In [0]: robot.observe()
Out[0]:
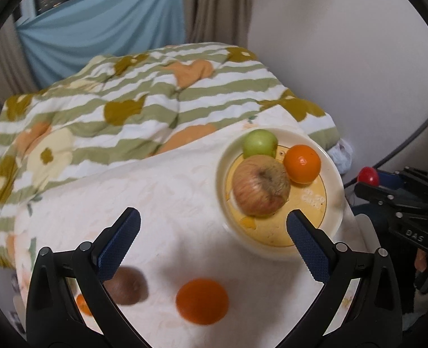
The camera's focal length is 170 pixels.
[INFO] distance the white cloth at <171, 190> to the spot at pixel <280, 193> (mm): 147
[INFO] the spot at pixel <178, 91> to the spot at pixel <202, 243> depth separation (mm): 422
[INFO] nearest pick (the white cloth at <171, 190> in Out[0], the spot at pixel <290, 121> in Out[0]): white cloth at <171, 190> in Out[0]
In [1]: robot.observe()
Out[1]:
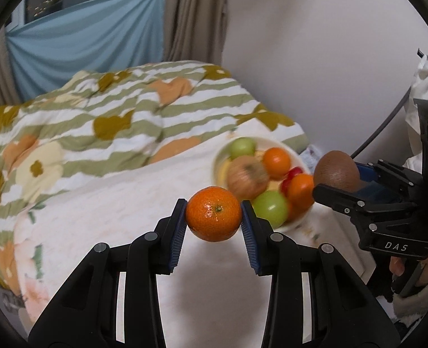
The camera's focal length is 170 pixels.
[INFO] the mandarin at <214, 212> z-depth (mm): 101
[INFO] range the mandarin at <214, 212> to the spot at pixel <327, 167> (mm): 117
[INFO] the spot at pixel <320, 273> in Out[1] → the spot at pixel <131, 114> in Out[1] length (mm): 733
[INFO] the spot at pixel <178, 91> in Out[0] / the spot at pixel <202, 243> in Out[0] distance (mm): 604
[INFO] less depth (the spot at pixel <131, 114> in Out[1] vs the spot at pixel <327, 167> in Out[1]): spot at pixel <327, 167> in Out[1]
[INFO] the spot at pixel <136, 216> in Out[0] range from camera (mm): 101
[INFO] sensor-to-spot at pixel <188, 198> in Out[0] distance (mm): 236
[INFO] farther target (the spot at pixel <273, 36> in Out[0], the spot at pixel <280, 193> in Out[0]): spot at pixel <273, 36> in Out[0]
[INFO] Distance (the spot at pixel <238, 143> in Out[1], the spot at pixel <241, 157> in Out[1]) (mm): 45
